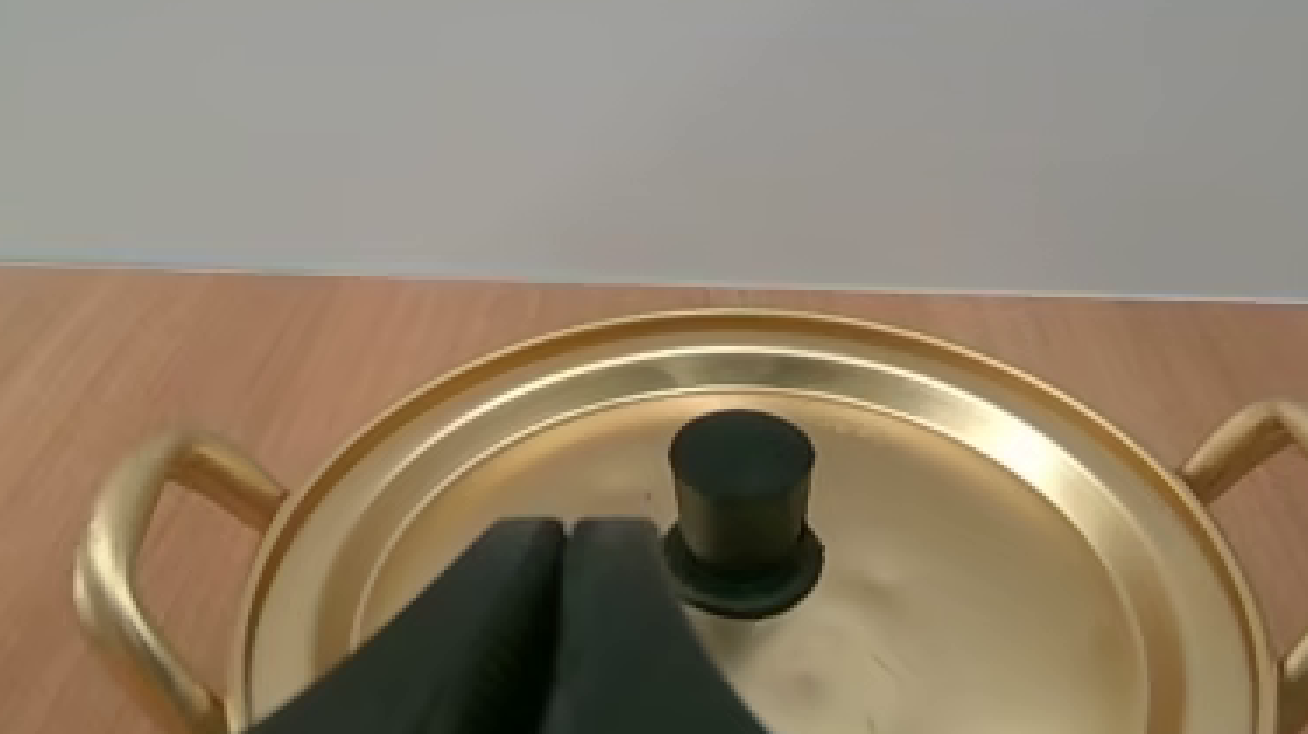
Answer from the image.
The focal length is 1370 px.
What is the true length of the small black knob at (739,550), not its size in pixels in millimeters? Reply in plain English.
The overall length of the small black knob at (739,550) works out to 33 mm.
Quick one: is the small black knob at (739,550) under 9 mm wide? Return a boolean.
False
